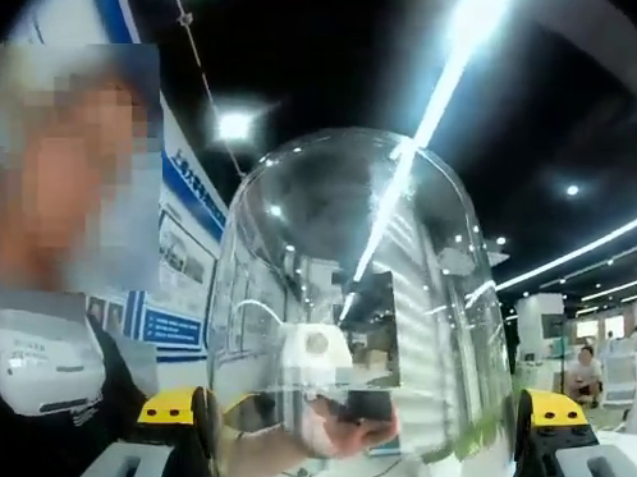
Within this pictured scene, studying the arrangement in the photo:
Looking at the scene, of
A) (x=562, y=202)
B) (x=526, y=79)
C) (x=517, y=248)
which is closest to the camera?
(x=526, y=79)

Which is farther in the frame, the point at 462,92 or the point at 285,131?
the point at 285,131

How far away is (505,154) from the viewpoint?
200.1 cm

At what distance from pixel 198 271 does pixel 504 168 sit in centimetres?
329.9

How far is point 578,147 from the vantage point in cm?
151.5

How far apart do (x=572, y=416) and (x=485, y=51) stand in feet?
6.928

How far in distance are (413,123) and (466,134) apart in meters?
0.487

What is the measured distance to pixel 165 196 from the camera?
1.991 metres

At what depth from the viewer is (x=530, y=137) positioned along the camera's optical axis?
5.660 feet

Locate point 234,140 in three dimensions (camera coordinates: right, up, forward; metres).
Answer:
(-0.886, 1.013, 2.577)

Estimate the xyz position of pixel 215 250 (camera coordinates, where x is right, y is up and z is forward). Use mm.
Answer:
(-1243, -117, 3093)

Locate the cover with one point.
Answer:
(365,330)

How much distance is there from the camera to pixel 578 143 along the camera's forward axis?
1.484 metres

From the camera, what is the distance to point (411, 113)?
194.4 centimetres

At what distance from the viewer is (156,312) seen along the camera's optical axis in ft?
6.177

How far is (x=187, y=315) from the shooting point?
2421mm

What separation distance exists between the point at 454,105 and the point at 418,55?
54.3 centimetres
